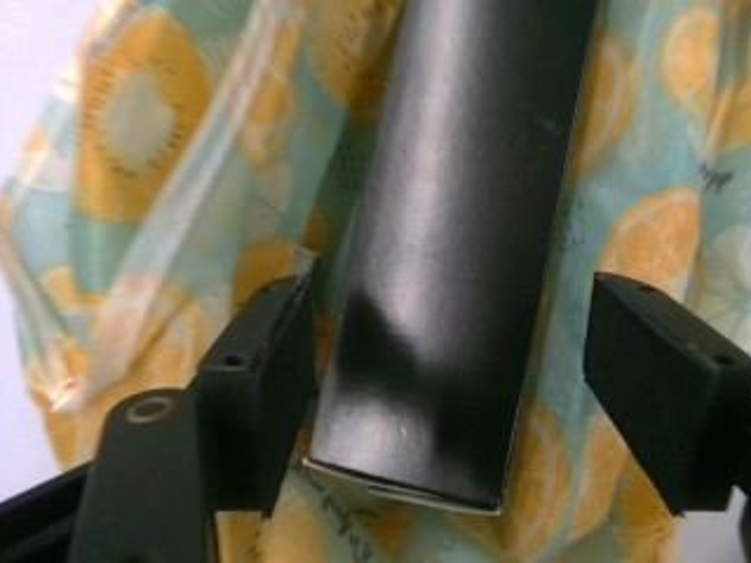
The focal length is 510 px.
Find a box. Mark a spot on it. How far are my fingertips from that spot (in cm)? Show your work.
Where the fingertips would meet: pixel (440, 315), depth ≈ 11.4 cm
Box: pixel (451, 235), depth ≈ 10.7 cm
Ahead = object depth - fingertip depth = 10.7 - 11.4 = -0.7 cm
Right of the fingertips ≈ 0.2 cm
Down from the fingertips ≈ -1.7 cm
Total distance = √(ahead² + right² + down²) = √((-0.7)² + 0.2² + (-1.7)²) = 1.8 cm
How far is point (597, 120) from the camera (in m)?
0.143
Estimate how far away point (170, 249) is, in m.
0.102
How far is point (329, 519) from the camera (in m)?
0.102
